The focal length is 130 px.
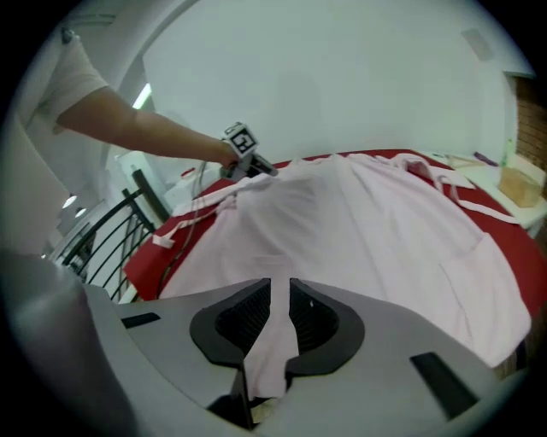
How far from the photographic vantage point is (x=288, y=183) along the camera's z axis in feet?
1.214

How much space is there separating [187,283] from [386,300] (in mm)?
275

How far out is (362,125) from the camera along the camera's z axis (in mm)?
490

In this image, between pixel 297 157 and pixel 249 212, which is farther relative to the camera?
pixel 297 157

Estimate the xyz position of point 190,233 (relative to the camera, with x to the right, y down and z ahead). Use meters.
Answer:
(-0.247, 0.046, 0.313)

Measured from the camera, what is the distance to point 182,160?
61.8 cm

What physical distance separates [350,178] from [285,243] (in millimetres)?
248

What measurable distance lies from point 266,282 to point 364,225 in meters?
0.169

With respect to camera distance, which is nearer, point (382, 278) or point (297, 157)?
point (382, 278)

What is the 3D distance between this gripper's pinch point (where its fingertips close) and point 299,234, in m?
0.108

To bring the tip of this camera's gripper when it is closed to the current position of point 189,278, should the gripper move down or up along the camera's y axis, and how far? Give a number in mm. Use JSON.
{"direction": "down", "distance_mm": 53}

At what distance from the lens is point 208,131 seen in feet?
2.191

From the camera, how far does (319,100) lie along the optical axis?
1.555 feet

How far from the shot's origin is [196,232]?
308mm

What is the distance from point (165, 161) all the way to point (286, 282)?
0.879 metres

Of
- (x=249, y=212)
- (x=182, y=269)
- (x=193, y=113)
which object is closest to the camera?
(x=182, y=269)

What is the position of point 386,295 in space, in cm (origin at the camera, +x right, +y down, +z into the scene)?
(11.0, 8.1, 9.7)

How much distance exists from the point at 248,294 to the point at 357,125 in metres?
0.768

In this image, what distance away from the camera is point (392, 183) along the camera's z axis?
0.784ft

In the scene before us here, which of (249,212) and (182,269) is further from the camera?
(249,212)

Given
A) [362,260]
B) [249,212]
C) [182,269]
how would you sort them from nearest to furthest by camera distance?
[362,260], [182,269], [249,212]

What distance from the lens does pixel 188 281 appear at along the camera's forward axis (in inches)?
7.01

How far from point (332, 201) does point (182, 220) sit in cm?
49.0

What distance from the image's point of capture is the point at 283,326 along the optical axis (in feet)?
0.348

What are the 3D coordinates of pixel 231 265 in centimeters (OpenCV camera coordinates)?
(-7.5, 7.6, 18.7)

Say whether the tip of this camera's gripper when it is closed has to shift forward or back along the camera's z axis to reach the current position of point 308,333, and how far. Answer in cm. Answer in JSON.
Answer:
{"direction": "back", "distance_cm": 3.6}

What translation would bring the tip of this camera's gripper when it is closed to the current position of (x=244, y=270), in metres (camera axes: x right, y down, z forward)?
(-0.045, 0.024, 0.069)
